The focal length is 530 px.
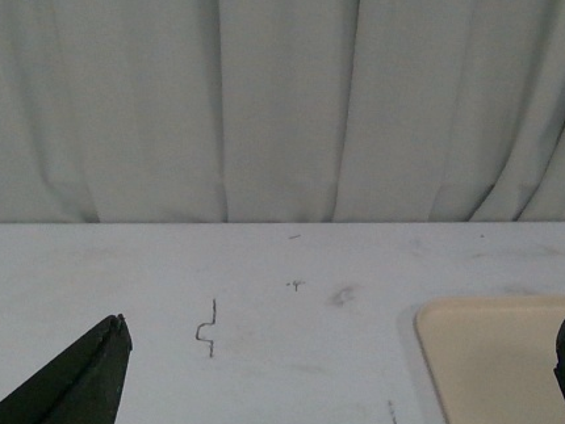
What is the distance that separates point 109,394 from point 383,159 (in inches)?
18.59

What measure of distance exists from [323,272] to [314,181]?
9.5cm

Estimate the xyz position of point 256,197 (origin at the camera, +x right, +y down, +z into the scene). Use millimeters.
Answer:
(-27, -15, 562)

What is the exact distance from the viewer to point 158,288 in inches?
19.91

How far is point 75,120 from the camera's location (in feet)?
1.621

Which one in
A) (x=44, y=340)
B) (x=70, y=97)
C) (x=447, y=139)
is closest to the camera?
(x=44, y=340)

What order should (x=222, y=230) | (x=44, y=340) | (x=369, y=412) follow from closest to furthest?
(x=369, y=412) → (x=44, y=340) → (x=222, y=230)

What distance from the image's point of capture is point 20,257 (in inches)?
21.36

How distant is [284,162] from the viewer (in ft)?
1.744

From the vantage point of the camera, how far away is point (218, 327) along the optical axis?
0.461 metres

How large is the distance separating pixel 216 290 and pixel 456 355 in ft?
0.733

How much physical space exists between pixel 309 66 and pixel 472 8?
15.0 cm

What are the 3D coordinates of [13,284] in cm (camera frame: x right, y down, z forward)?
(-26.0, 7.0, 50.6)

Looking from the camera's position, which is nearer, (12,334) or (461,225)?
(12,334)

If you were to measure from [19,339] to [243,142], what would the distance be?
0.265m

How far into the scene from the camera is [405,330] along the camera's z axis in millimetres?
462

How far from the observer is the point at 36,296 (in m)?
0.492

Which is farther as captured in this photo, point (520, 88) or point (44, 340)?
point (520, 88)

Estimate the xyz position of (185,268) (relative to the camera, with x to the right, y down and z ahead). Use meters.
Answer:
(-0.098, 0.057, 0.533)

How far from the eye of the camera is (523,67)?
0.494 metres

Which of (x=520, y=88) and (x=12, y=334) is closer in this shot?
(x=12, y=334)

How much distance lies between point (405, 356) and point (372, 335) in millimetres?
34

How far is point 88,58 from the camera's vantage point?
0.456 meters
